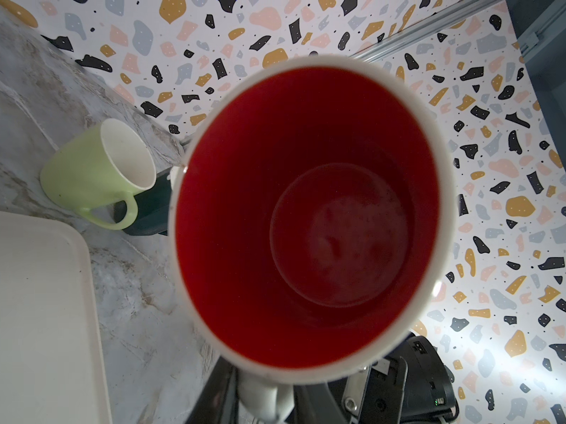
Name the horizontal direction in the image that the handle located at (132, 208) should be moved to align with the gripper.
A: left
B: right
B
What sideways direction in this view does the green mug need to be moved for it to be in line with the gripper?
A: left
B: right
B
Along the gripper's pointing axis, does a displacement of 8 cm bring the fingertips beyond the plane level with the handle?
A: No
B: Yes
A
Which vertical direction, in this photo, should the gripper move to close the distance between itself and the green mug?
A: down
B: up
B
